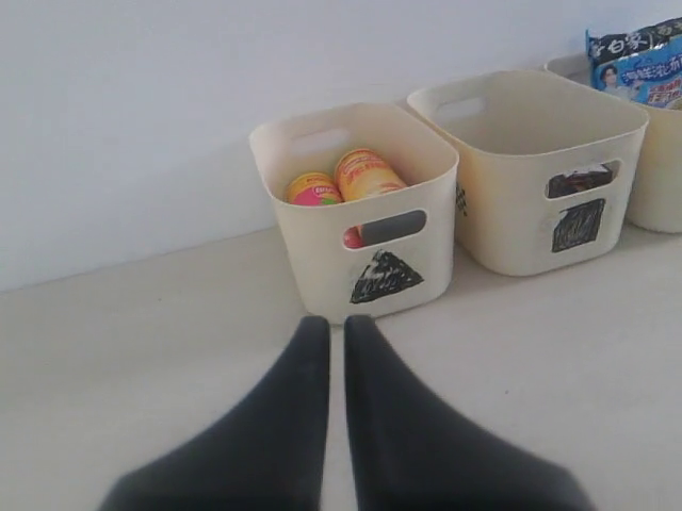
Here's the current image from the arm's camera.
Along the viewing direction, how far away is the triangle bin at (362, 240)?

Approx. 18.8 inches

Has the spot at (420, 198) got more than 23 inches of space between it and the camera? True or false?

False

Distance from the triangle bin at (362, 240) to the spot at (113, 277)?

Approx. 14.5 inches

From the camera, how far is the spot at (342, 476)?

Approx. 15.1 inches

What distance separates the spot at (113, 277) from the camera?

Approx. 26.4 inches

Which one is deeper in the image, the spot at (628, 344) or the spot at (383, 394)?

The spot at (628, 344)

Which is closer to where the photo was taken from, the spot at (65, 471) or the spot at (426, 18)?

The spot at (65, 471)

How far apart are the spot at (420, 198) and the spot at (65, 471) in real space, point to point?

Approx. 14.4 inches

